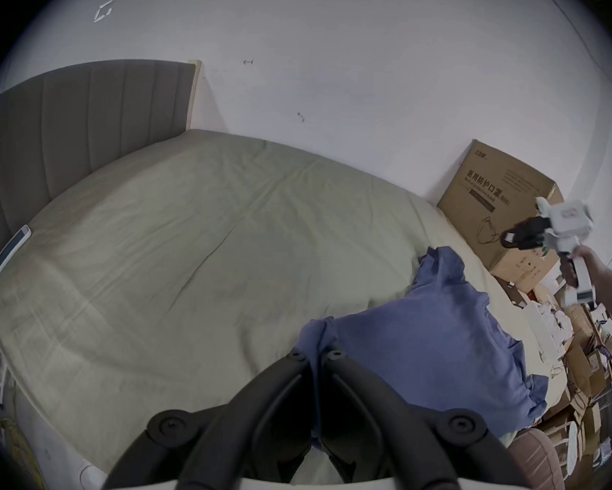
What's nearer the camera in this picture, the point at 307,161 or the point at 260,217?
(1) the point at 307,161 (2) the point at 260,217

2

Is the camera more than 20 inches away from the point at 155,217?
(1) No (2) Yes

1

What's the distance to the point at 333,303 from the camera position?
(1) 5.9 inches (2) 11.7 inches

2

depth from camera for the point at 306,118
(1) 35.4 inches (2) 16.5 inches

1

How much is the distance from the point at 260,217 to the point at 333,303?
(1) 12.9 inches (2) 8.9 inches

2

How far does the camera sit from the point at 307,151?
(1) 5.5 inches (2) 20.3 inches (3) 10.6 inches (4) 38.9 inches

4

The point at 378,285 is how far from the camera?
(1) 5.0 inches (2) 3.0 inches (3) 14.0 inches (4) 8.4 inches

3

